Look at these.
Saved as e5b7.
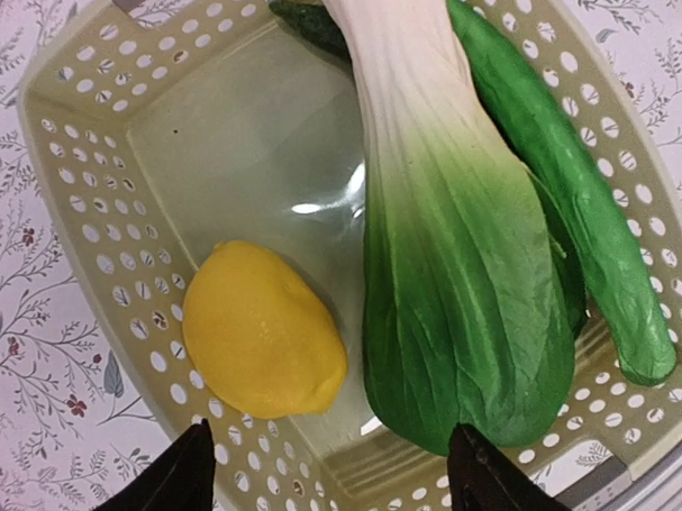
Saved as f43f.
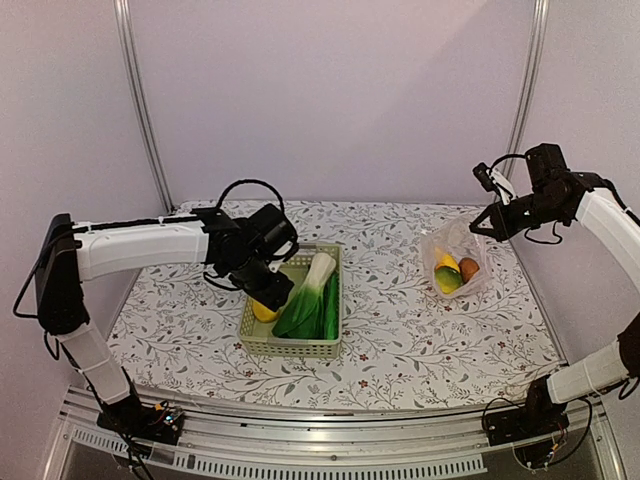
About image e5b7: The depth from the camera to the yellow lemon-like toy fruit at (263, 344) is fourteen centimetres.
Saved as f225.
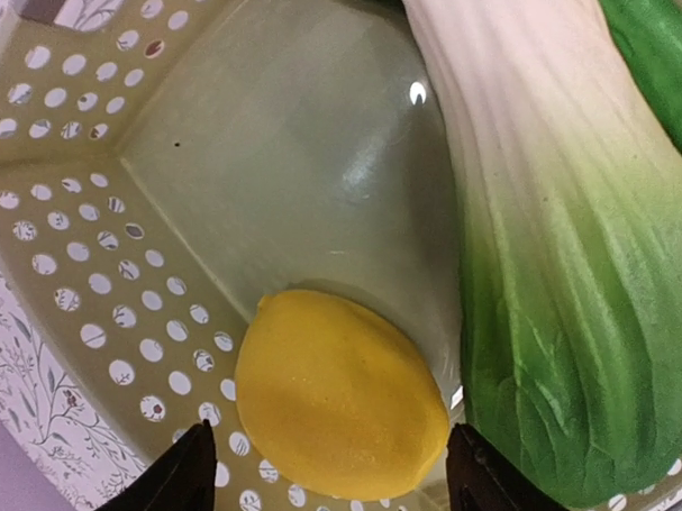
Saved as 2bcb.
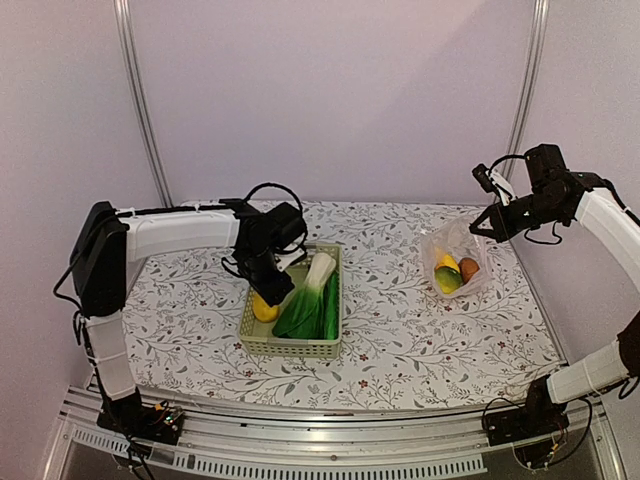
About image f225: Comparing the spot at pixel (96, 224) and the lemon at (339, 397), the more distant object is the spot at pixel (96, 224).
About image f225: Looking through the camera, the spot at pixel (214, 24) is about thirteen centimetres away.
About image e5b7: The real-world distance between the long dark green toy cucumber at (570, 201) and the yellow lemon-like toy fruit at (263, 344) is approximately fourteen centimetres.
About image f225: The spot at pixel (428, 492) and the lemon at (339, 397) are twelve centimetres apart.
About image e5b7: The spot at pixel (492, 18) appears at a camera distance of fourteen centimetres.
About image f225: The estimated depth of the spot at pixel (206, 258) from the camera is sixteen centimetres.
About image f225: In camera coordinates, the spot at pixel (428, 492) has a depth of seventeen centimetres.
